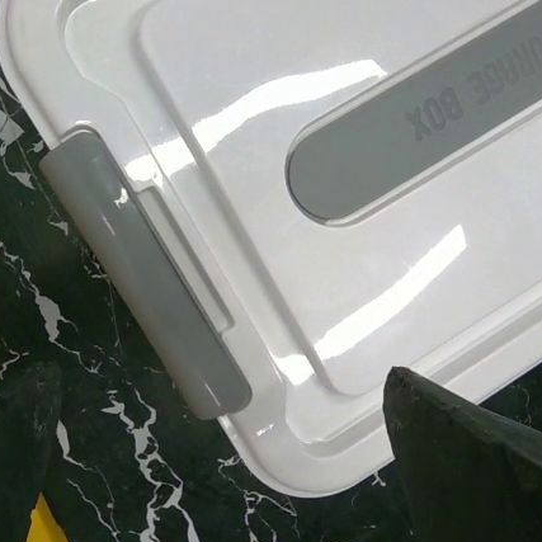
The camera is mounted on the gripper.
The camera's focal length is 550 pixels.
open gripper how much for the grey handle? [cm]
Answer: 2.2 cm
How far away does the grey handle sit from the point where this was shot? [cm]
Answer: 18.3 cm
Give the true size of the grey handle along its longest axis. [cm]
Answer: 10.5 cm
